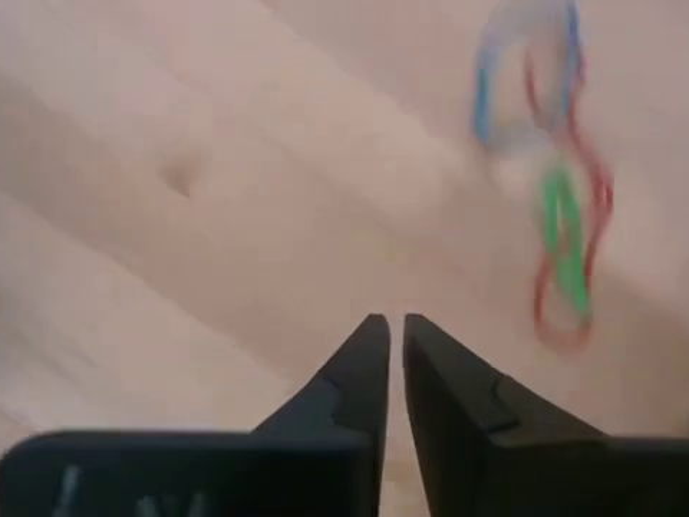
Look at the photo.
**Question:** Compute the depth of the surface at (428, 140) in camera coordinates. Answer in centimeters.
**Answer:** 22.2 centimeters

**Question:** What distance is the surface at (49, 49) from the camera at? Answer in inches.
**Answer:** 8.3 inches

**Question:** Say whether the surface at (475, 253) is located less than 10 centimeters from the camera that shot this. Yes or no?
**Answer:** no

